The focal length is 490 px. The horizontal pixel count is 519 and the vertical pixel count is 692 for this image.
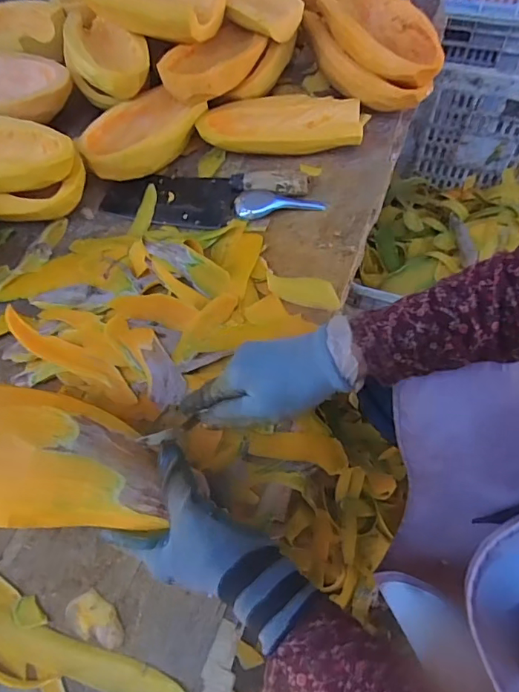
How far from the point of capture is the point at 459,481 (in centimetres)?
47.6

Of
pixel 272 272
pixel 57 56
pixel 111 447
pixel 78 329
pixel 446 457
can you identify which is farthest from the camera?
pixel 57 56

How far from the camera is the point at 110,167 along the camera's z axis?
0.609 metres

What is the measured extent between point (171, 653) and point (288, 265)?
41.4cm

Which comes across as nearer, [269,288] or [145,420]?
[145,420]

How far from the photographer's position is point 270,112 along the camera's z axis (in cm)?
67.4

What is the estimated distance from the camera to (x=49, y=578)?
16.89 inches

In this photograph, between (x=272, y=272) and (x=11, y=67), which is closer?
(x=272, y=272)

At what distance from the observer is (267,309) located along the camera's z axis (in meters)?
0.544

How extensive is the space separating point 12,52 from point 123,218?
332 millimetres

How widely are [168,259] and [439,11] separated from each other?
67.5 centimetres

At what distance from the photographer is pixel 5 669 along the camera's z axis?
0.390 meters

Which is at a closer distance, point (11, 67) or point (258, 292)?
point (258, 292)

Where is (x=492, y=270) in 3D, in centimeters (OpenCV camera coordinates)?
(16.9, -5.4, 35.8)

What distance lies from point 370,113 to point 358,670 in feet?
2.195

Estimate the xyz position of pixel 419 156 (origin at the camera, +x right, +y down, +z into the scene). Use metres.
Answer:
(0.328, -0.386, 1.016)

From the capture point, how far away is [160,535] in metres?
0.378

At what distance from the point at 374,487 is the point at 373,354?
403 millimetres

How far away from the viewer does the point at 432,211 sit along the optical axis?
92.9cm

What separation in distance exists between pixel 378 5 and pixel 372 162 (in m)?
0.224

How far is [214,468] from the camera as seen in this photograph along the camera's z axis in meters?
0.458

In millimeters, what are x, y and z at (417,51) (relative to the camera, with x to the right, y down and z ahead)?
(206, -381, 651)

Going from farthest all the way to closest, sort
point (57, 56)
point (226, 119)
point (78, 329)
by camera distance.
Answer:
point (57, 56) > point (226, 119) > point (78, 329)
